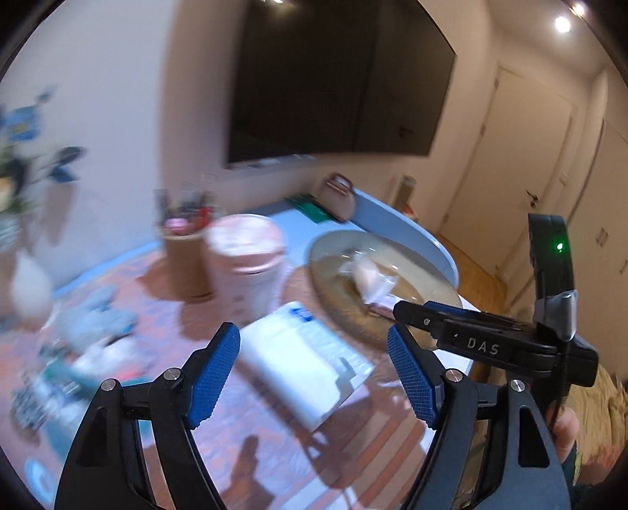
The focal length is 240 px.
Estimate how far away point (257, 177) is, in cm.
52.9
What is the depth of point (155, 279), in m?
0.333
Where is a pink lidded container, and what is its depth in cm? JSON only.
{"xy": [247, 266], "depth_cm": 21.1}
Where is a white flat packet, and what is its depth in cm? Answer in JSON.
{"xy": [302, 356], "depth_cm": 24.3}
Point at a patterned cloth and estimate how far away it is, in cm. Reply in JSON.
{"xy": [254, 423], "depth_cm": 22.0}
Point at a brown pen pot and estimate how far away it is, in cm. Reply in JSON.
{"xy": [184, 250], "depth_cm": 25.0}
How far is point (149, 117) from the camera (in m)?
0.269
